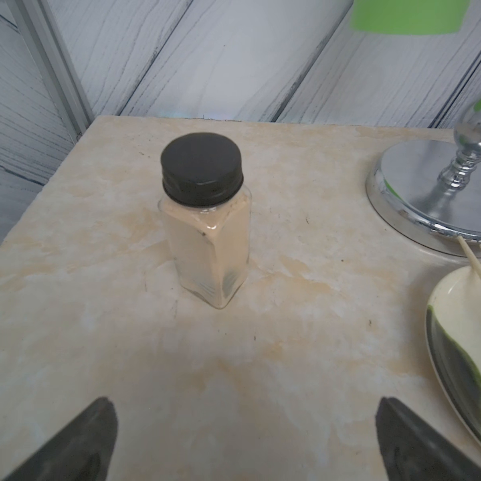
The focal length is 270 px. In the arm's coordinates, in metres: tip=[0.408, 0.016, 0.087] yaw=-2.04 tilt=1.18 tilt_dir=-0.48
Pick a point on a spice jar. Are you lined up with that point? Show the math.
Spice jar: pixel (205, 216)
Going straight down, the gripper lands at: (237, 444)
Offset right in the picture ≈ -0.017 m
Offset up in the picture ≈ 0.081 m
Picture right, in the arm's axes = (cos(yaw), sin(yaw)) = (cos(-2.04), sin(-2.04)) = (-0.452, -0.892)
Picture up, in the arm's axes = (-sin(yaw), cos(yaw)) = (0.892, -0.452)
Move = offset right · picture right + offset up · picture up = -0.017 · (-0.452, -0.892) + 0.081 · (0.892, -0.452) = (0.080, -0.021) m
Goal = tip + move = (0.408, 0.016) + (0.080, -0.021) = (0.488, -0.005) m
Length of the move = √(0.080² + (-0.021)²) = 0.083 m
Lined up (within 0.02 m)? 0.083 ≥ 0.02, so no
